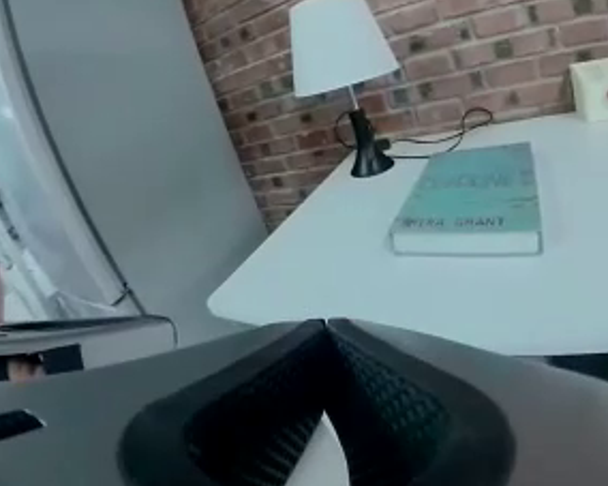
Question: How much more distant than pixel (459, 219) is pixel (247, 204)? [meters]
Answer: 0.652 meters

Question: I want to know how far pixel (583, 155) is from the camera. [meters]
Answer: 0.377 meters

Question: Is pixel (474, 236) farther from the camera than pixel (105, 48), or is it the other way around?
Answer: pixel (105, 48)

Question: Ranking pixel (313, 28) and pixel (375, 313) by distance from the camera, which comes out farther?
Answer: pixel (313, 28)

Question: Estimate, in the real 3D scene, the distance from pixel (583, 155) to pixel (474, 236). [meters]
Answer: 0.290 meters

